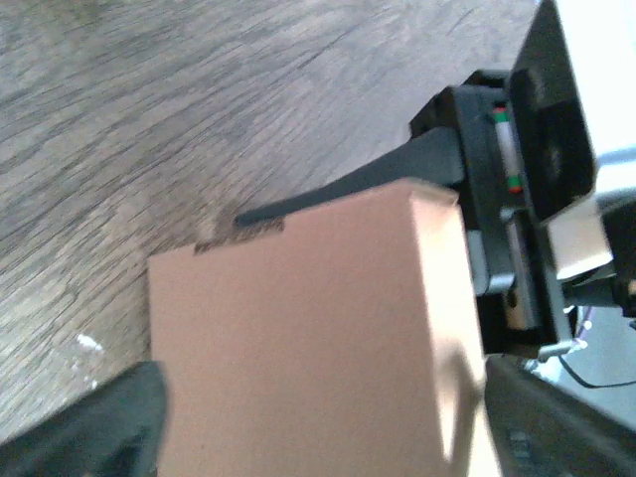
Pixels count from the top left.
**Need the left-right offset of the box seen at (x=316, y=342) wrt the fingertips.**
Left 0.2 cm.

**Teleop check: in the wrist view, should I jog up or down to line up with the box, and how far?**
Up 0.3 cm.

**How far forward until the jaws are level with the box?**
1.1 cm.

